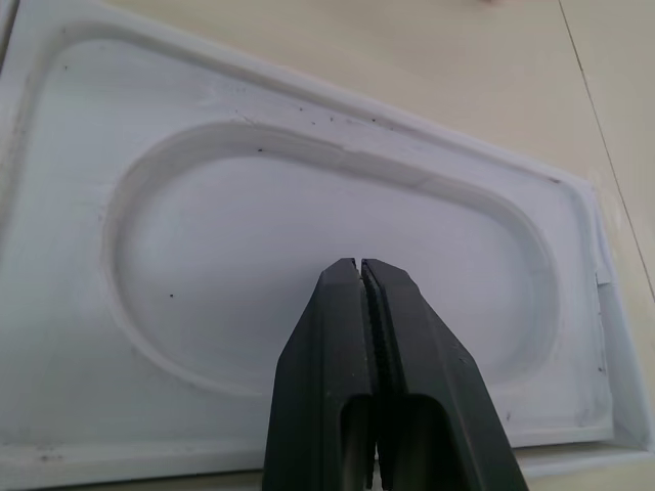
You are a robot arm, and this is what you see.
**Question:** Pick the farther one: the white insert tray located at column 256, row 236 or the spot at column 161, row 406.
**Answer:** The white insert tray located at column 256, row 236

**Question:** Identify whichever of the spot at column 385, row 219 and the spot at column 596, row 222 lies farther from the camera.
**Answer:** The spot at column 596, row 222

**Question:** Farther one, the spot at column 98, row 127 or the spot at column 356, row 151?
**Answer:** The spot at column 356, row 151

**Question:** Estimate the distance between the camera and the spot at column 130, row 327. Roughly is fine.
**Answer:** 78 millimeters

**Question:** From this vantage point, how far off is the spot at column 41, row 282? Roughly is fine.
**Answer:** 73 millimeters

